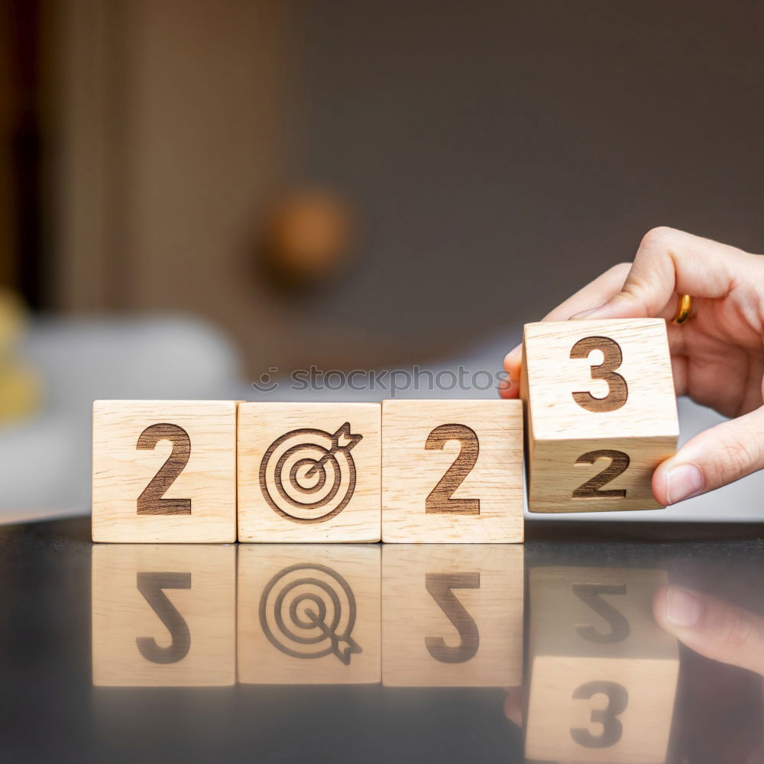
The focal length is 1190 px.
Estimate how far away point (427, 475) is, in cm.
33.1
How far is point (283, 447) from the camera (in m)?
0.33
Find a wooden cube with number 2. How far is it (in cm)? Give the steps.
Pixel: (597, 413)
Endpoints: (587, 511), (604, 322)
Apparent size = sqrt((604 - 587)**2 + (511 - 322)**2) = 190 px
Physical size ~ 5.2 cm
Distance = focal length * physical size / apparent size = 1190 * 5.2 / 190 = 32.6 cm
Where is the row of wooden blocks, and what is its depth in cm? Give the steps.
Pixel: (395, 452)
Endpoints: (92, 493), (674, 415)
Apparent size = sqrt((674 - 92)**2 + (493 - 415)**2) = 587 px
Physical size ~ 16.3 cm
Distance = focal length * physical size / apparent size = 1190 * 16.3 / 587 = 33.0 cm
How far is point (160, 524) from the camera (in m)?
0.33
